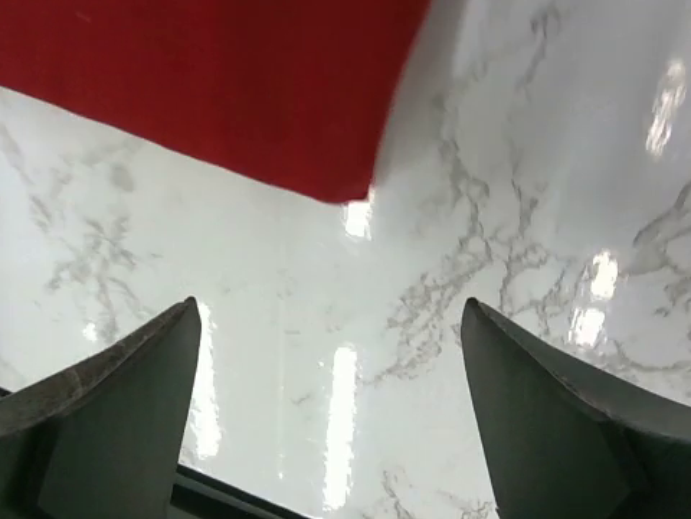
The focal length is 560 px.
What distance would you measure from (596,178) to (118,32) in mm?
167

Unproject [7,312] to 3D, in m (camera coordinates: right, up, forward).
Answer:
(-0.195, -0.030, 0.321)

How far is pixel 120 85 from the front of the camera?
0.662 feet

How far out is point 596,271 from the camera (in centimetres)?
18.7

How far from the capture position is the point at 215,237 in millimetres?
240

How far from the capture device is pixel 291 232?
22.5 cm

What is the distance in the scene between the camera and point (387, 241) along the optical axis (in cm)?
21.1

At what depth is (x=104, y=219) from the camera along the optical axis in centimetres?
26.1

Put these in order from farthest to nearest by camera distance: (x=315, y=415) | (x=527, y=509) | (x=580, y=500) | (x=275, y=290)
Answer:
(x=315, y=415) > (x=275, y=290) > (x=527, y=509) > (x=580, y=500)

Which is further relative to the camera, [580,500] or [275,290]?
[275,290]

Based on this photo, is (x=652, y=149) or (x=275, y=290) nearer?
(x=652, y=149)

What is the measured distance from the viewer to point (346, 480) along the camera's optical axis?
27.5 cm

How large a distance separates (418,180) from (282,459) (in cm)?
16.6

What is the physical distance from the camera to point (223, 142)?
198mm

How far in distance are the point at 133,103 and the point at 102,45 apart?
22 millimetres

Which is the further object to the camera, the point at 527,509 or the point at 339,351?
the point at 339,351

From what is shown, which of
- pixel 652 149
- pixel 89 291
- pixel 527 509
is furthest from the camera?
pixel 89 291

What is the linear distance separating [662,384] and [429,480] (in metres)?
0.11

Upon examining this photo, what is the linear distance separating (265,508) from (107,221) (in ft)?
0.57

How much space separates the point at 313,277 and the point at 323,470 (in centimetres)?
10.7

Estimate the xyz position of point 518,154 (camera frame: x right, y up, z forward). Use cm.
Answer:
(5.6, 3.3, 18.0)

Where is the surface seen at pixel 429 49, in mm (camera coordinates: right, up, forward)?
(27, 66, 175)

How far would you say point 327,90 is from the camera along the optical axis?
7.26 inches
